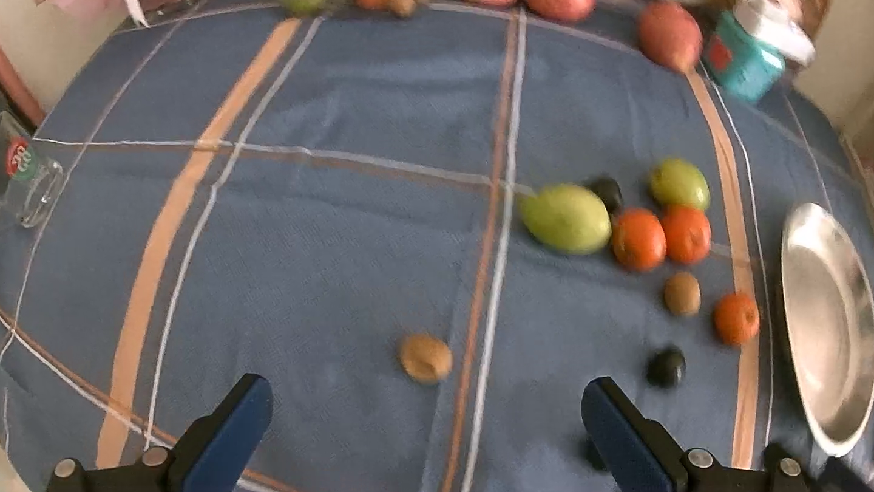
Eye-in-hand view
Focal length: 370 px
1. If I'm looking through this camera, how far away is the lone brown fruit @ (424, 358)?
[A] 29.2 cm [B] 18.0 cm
B
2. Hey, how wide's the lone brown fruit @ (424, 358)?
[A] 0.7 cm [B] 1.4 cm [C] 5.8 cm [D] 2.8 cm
D
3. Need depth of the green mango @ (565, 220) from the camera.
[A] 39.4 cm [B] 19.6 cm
B
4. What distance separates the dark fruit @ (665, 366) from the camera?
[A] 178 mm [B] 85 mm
A
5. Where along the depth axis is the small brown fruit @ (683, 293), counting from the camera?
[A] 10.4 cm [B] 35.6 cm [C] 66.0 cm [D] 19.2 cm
D
